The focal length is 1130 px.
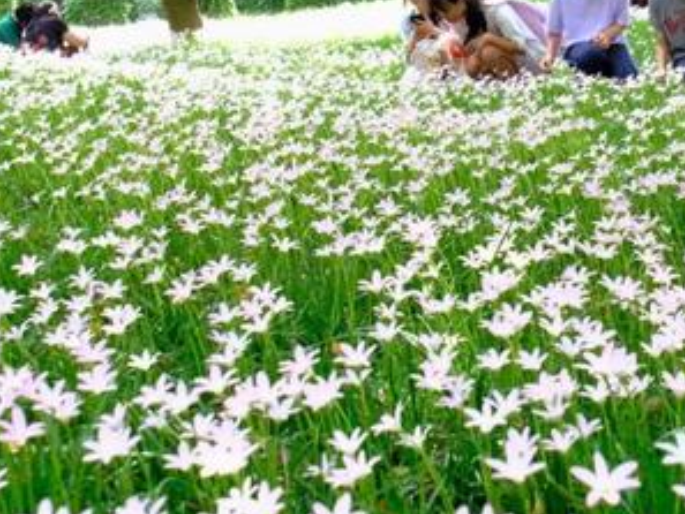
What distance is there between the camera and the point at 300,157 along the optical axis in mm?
5098

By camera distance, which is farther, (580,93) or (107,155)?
(580,93)

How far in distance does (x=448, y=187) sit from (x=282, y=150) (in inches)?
35.6

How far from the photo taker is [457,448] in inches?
87.8

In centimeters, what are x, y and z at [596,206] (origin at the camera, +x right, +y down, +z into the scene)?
(87, -17, 380)

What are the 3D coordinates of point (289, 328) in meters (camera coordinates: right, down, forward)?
(-0.14, 0.19, 3.07)

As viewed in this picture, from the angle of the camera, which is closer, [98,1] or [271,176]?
[271,176]

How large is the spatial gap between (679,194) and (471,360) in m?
1.41

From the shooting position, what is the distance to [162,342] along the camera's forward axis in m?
3.10

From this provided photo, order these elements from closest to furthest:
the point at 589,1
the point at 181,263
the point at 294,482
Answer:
1. the point at 294,482
2. the point at 181,263
3. the point at 589,1

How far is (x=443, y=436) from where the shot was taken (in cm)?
224

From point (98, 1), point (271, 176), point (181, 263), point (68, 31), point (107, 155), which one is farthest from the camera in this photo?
point (98, 1)

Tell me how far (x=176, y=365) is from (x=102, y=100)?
4.57m

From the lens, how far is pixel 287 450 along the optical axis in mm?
2126

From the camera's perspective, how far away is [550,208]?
12.6 ft

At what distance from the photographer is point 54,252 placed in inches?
155

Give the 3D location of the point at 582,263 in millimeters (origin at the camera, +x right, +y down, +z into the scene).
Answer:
(694, 21, 3228)

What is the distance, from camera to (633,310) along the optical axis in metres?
2.47

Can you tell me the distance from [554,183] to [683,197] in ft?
1.96

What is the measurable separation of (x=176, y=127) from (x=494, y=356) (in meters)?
4.18

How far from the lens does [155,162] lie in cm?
491

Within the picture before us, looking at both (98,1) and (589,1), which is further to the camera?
(98,1)

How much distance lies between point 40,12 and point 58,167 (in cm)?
837
